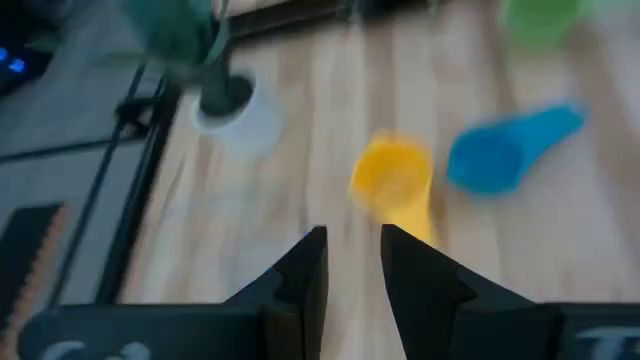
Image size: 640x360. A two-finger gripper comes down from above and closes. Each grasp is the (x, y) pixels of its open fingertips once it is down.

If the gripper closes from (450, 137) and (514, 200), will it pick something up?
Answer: Yes

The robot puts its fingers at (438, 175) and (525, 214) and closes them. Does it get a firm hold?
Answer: No

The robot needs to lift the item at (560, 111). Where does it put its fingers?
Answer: [[502, 115], [544, 171]]

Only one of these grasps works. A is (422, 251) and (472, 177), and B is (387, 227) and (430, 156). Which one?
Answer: B

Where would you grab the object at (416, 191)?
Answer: [[353, 201], [436, 179]]

